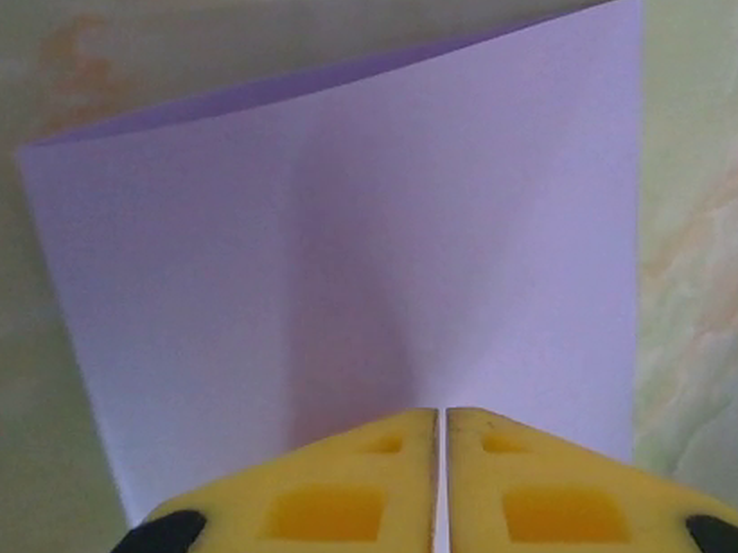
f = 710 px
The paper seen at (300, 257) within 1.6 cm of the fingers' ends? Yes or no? no
